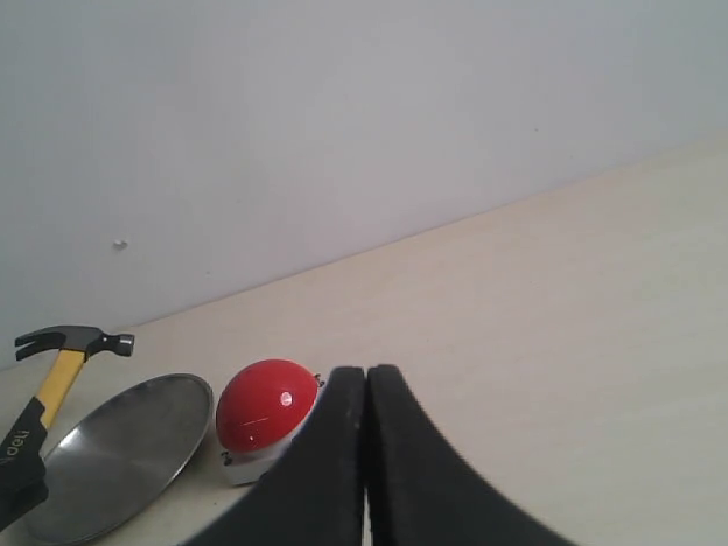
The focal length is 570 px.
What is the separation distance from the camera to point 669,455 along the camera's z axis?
0.365 meters

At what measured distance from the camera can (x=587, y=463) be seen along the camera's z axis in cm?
38.2

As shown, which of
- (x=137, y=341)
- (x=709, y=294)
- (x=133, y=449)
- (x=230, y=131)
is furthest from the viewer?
(x=137, y=341)

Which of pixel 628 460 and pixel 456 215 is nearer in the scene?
pixel 628 460

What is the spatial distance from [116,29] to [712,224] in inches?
24.10

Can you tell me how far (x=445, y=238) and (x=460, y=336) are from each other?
188mm

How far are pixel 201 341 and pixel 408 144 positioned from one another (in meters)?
0.346

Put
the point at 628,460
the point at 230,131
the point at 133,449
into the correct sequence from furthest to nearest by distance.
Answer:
1. the point at 230,131
2. the point at 133,449
3. the point at 628,460

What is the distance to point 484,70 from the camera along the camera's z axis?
0.606 meters

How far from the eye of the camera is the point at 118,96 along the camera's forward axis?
2.065ft

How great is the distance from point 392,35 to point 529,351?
1.132 ft

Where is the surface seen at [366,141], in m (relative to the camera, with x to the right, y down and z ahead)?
(0.003, -0.151, 0.653)

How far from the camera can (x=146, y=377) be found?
68.9 centimetres

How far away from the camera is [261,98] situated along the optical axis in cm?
62.7

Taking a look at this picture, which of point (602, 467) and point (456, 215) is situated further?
point (456, 215)

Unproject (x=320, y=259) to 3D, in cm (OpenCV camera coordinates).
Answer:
(-5.7, -1.8, 74.6)

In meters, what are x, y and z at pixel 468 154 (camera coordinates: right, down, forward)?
(0.121, -0.137, 0.661)

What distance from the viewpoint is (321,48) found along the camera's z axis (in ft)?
1.954

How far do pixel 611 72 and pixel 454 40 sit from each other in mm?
171

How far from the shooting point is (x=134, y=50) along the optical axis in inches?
23.67

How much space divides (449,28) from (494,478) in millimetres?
431

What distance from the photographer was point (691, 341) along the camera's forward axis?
43.0cm
